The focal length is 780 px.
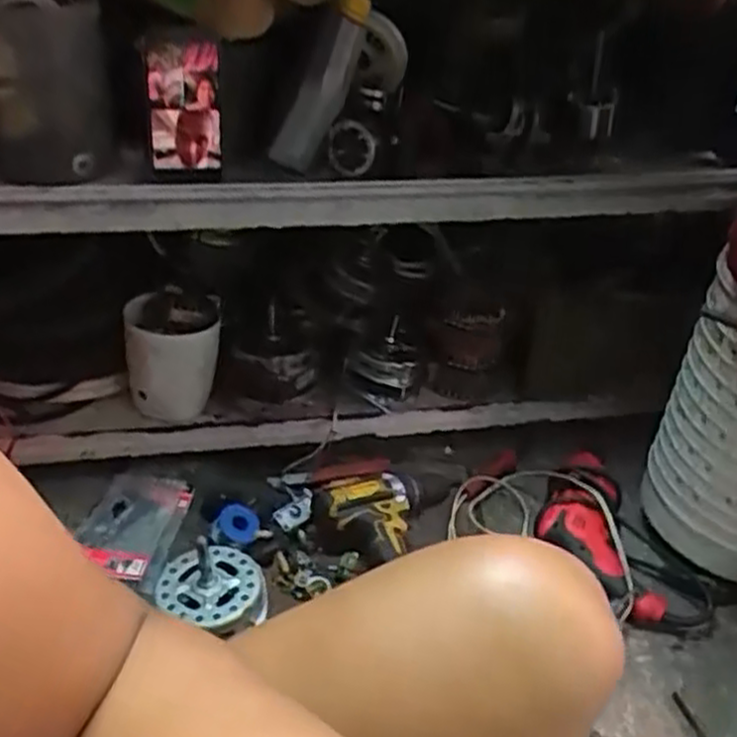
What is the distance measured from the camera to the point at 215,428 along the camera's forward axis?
1.098 m

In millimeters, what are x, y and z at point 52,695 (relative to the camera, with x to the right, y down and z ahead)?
(-113, 116, 277)

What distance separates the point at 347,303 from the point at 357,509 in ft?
0.984

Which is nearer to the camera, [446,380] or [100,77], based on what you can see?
[100,77]

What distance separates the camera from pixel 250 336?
46.29 inches

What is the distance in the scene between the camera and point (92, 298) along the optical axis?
107.0 cm

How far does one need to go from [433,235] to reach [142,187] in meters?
0.471

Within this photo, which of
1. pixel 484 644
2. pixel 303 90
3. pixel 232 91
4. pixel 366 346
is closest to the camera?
pixel 484 644

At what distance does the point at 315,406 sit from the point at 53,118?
19.79 inches

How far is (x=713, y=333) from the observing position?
87.4 centimetres

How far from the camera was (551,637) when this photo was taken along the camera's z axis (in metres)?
0.349

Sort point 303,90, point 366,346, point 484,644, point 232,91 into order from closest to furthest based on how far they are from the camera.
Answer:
1. point 484,644
2. point 303,90
3. point 232,91
4. point 366,346

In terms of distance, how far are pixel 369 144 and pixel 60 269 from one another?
0.472 m

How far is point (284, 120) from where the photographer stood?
0.914m

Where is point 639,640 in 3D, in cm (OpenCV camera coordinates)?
(32.6, 32.7, 93.8)

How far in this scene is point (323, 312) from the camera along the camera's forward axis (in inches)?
44.84

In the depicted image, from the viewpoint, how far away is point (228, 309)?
1.183m

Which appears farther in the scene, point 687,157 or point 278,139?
point 687,157

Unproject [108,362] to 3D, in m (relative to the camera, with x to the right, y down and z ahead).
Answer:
(-0.366, -0.009, 1.098)

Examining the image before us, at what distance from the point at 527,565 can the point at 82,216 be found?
0.710 m

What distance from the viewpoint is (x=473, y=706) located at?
13.99 inches

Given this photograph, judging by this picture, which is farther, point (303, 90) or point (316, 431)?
point (316, 431)

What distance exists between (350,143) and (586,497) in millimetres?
541
